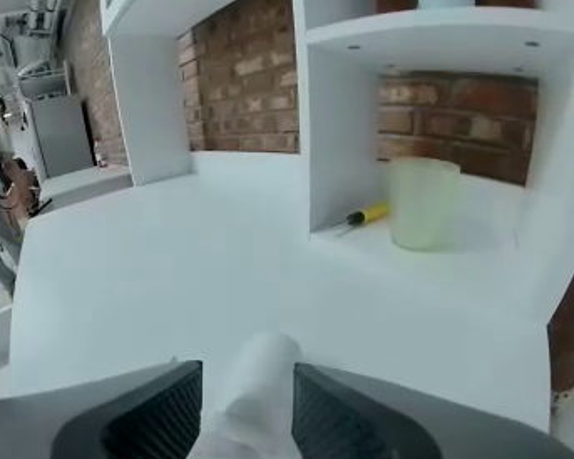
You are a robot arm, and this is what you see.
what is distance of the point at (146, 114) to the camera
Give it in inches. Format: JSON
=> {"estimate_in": 28.7}
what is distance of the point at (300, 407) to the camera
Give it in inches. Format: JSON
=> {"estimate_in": 3.4}
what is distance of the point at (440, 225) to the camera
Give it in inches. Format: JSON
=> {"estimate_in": 10.4}
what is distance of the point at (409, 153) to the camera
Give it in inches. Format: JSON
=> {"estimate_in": 19.9}
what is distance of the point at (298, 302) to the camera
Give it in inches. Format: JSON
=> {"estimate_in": 9.2}
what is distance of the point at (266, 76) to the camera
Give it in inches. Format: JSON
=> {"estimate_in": 25.8}
